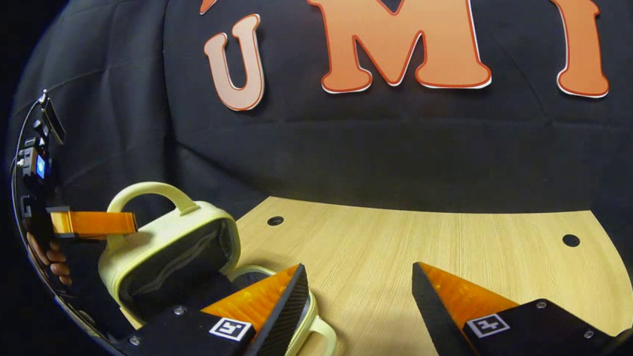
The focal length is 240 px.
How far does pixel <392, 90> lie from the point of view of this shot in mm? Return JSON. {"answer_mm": 450}
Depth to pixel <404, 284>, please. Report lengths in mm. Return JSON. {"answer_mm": 409}
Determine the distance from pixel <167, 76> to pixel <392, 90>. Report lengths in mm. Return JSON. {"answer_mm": 970}
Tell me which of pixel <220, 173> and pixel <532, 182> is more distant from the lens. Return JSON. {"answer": "pixel <220, 173>"}
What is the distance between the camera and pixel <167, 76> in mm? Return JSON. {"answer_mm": 824}
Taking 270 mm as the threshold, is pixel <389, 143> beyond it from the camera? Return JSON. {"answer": true}
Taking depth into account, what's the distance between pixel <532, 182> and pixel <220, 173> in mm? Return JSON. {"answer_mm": 1024}
